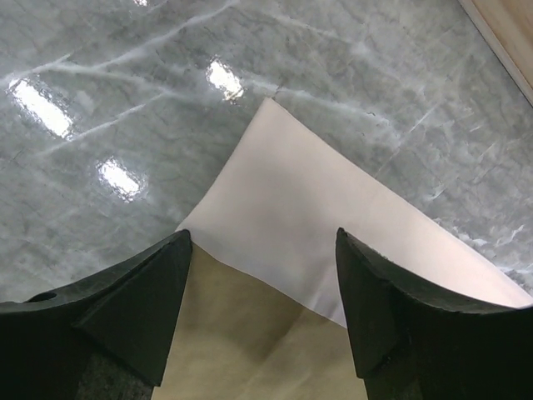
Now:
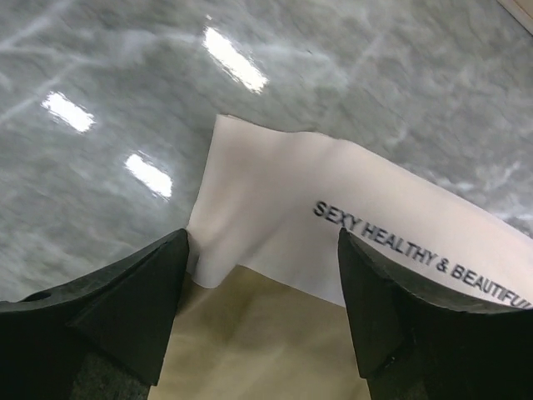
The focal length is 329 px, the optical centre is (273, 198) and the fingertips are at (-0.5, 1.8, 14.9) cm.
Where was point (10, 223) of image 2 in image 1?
[64, 240]
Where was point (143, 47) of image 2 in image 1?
[228, 89]
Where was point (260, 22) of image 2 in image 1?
[335, 82]
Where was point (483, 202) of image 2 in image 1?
[492, 256]
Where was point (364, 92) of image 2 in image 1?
[412, 154]
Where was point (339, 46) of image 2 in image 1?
[398, 112]
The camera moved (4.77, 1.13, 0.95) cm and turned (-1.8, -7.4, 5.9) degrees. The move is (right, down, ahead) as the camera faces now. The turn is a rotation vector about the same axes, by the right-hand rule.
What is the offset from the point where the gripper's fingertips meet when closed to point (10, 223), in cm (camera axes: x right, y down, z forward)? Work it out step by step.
Match in image 1: (64, 240)
Lens distortion: small
Corrected for the turn = (64, 240) rotated by (1.8, 7.4, -5.9) degrees = (124, 245)
Parallax in x = 124 - 10 = 114 px
Pixels from centre = 124 - 273 = -149 px
Depth = (focal length · move right - pixels from centre · move ahead) / parallax = (329 · 4.77 - (-149) · 0.95) / 114 = (1569.33 - (-141.55)) / 114 = 1710.88 / 114 = 15.0 cm
Right of the camera ≈ -12.2 cm
Down from the camera ≈ 1.2 cm
From the fingertips = (right, down, depth) - fingertips = (-12.2, 1.2, 15.0) - (-0.5, 1.8, 14.9) = (-11.7, -0.6, 0.1) cm
Between the fingers? no
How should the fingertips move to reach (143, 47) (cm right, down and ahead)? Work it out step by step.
Match in image 1: (228, 89)
Lens distortion: small
Corrected for the turn = (228, 89) rotated by (1.8, 7.4, -5.9) degrees = (259, 82)
Parallax in x = 259 - 143 = 116 px
Pixels from centre = 259 - 273 = -14 px
Depth = (focal length · move right - pixels from centre · move ahead) / parallax = (329 · 4.77 - (-14) · 0.95) / 116 = (1569.33 - (-13.3)) / 116 = 1582.63 / 116 = 13.6 cm
Right of the camera = (x - centre x) · depth / focal length = (143 - 273) · 13.6 / 329 = -5.4 cm
Down from the camera = (y - centre y) · depth / focal length = (47 - 198) · 13.6 / 329 = -6.2 cm
From the fingertips = (right, down, depth) - fingertips = (-5.4, -6.2, 13.6) - (-0.5, 1.8, 14.9) = (-4.9, -8.0, -1.3) cm
Between the fingers? no
